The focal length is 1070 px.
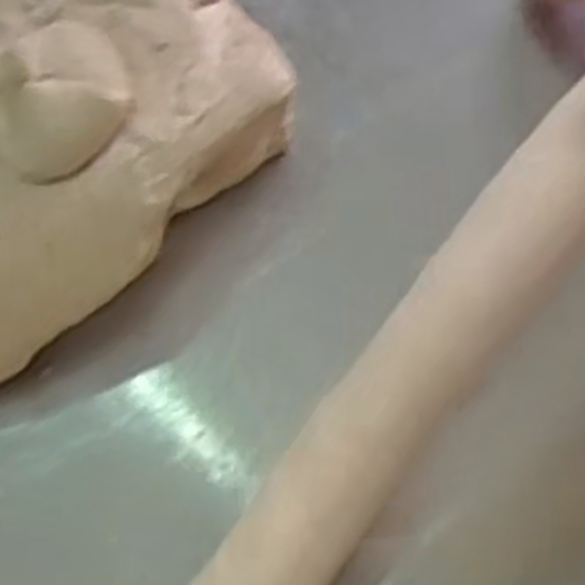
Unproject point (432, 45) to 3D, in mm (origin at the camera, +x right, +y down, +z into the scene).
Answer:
(71, -127, 560)

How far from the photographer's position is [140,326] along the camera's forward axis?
0.501 metres

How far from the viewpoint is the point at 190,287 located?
0.506 metres

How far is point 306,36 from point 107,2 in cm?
11.4

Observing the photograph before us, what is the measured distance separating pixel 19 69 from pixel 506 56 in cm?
24.9

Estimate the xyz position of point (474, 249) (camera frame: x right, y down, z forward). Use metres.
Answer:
(0.079, -0.019, 0.472)

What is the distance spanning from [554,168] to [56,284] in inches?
8.94

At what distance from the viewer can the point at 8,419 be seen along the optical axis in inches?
19.11

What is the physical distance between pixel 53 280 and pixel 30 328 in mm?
24

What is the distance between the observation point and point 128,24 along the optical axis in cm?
47.8

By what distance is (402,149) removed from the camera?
1.773ft

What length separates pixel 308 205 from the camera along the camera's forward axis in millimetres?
523

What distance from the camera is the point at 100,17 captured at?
47.9cm

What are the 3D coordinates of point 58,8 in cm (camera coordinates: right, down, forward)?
(-10.7, -12.9, 48.5)

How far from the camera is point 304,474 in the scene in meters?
0.444

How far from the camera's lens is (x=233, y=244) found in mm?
513
